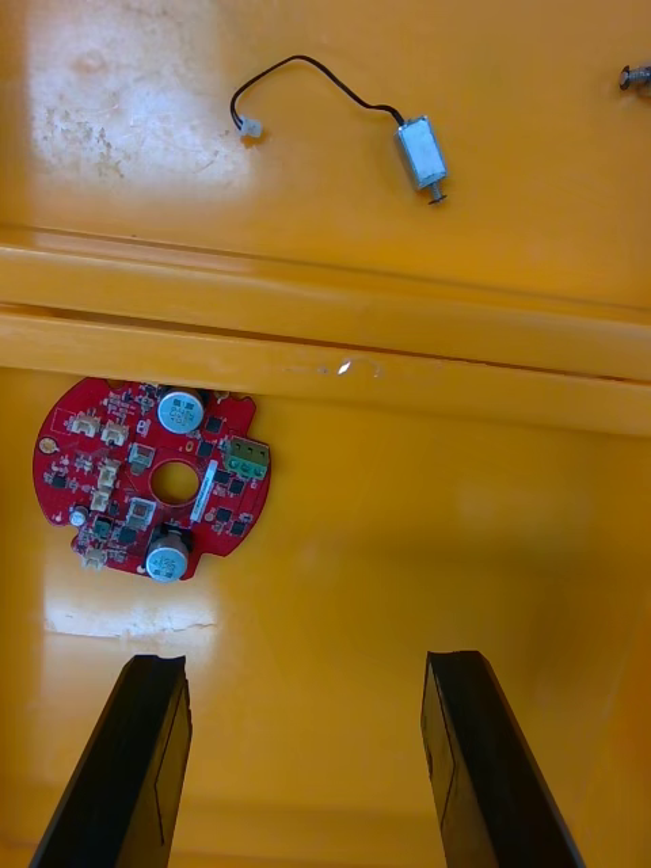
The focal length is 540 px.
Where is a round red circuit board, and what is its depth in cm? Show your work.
Position in the image: (149, 479)
Endpoints: (33, 469), (268, 494)
Size in the image = √((268 - 33)² + (494 - 469)²) = 236 px
Physical size ≈ 9.2 cm
Distance = focal length × physical size / size in the image = 540 × 9.2 / 236 = 21.1 cm
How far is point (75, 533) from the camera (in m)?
0.23
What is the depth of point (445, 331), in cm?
14.3
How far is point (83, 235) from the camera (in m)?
0.20
